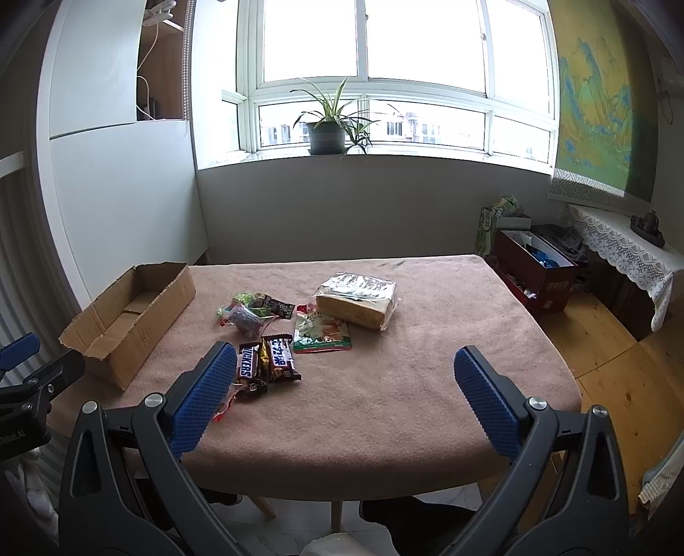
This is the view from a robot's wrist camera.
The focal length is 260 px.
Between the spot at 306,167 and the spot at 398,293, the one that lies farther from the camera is the spot at 306,167.
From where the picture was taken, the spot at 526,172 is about 0.857 metres away.
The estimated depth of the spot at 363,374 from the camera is 0.293 metres.
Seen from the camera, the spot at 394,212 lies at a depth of 0.938 metres.
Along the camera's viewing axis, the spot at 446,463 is 0.188 metres out.
